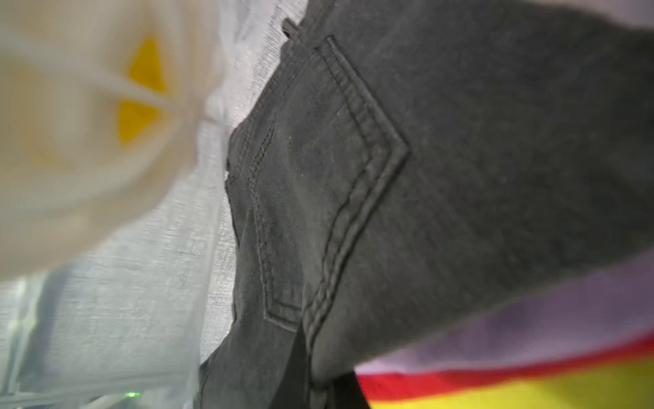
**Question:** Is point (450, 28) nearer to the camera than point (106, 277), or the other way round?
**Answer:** Pretty sure it's point (450, 28).

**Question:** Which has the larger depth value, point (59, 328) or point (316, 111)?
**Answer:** My answer is point (59, 328).

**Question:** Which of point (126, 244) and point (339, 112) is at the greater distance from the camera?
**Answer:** Point (126, 244) is farther.

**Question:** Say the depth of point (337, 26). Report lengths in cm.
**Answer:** 11.7 centimetres or so.

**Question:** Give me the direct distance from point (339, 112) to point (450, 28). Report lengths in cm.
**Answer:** I'd say 4.2 centimetres.

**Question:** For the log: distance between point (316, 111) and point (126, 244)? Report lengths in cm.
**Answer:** My estimate is 57.5 centimetres.

